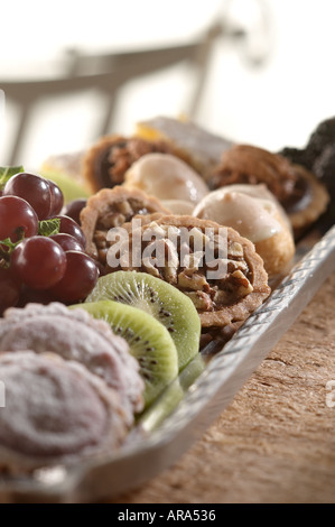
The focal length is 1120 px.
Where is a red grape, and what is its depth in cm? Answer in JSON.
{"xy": [38, 262], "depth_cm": 43.9}
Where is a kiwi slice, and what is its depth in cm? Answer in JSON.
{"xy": [156, 306], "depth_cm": 47.3}
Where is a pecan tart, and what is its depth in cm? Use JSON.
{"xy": [198, 265], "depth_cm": 49.8}
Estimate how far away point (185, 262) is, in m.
0.497
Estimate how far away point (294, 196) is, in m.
0.677
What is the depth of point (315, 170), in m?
0.717
